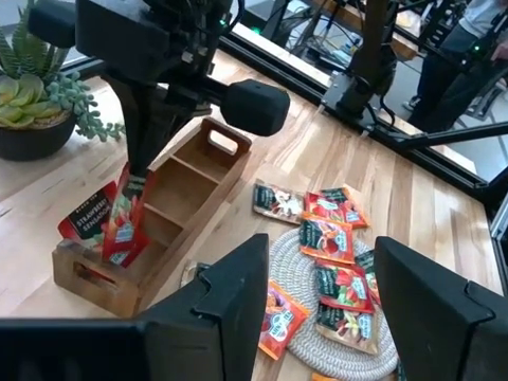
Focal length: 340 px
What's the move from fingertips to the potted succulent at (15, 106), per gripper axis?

27 cm to the left; 2 cm up; 22 cm forward.

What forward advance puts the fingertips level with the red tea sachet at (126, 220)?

About 17 cm.

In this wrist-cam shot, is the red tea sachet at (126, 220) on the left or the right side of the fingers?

Left.

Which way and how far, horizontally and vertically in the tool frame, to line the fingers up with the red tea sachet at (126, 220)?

16 cm to the left; 7 cm down.

